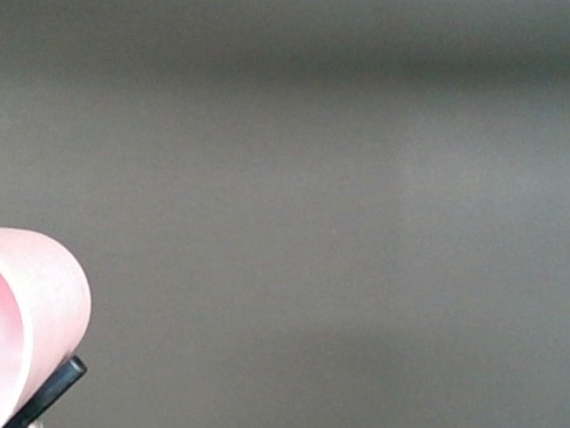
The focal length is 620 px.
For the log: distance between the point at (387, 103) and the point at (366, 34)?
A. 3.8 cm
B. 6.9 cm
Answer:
B.
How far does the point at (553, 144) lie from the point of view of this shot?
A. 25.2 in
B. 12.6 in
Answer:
A.
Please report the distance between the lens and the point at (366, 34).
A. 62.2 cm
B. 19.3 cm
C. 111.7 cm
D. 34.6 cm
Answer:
A.
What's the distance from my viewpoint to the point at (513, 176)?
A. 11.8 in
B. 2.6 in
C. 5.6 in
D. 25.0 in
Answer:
D.
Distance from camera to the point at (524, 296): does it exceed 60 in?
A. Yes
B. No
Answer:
B.
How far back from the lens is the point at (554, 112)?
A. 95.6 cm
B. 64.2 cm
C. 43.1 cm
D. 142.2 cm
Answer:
B.
